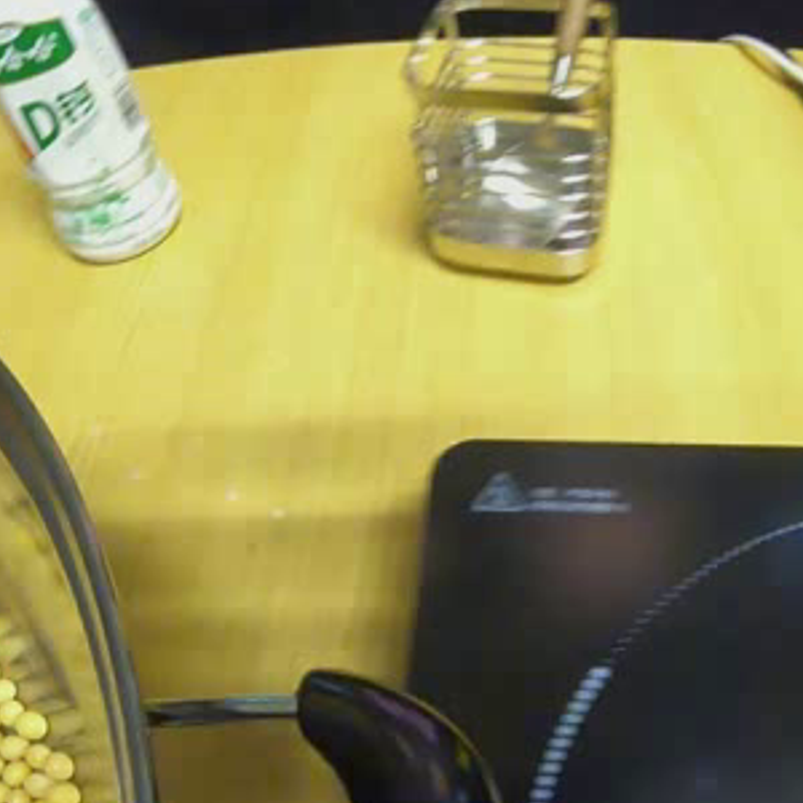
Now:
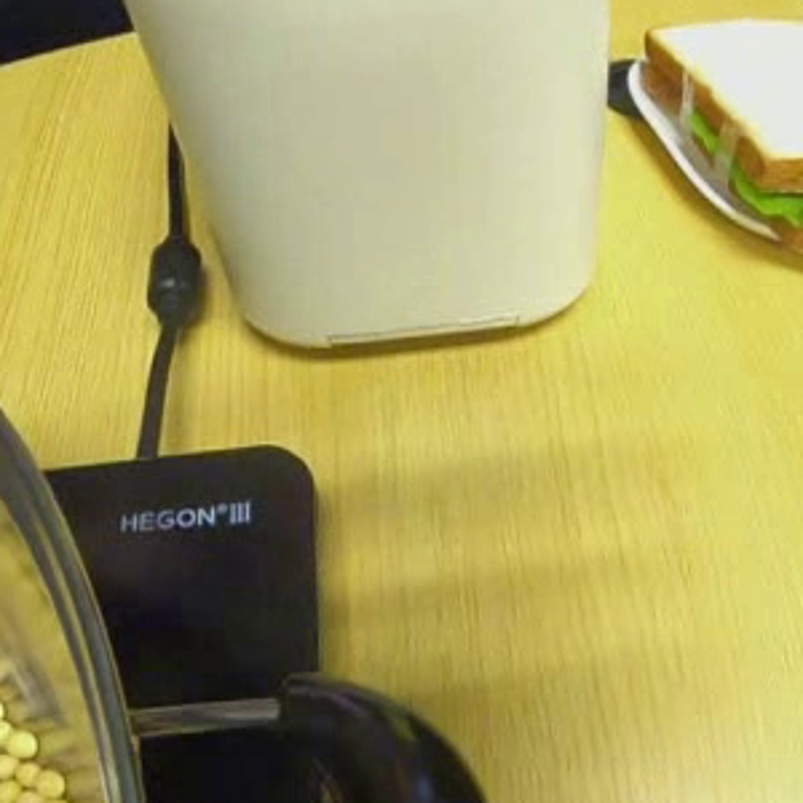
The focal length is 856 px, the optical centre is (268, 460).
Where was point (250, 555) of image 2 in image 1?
out of view
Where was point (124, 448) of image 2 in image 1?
out of view
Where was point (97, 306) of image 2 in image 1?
out of view
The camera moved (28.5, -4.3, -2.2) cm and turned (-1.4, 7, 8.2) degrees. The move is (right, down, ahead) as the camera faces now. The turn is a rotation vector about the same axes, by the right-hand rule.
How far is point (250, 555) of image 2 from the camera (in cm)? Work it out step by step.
In image 1: out of view, so can't triangulate
Depth by eye ~ 20.6 cm
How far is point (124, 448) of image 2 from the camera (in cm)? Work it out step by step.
In image 1: out of view, so can't triangulate
Depth by eye ~ 29.4 cm
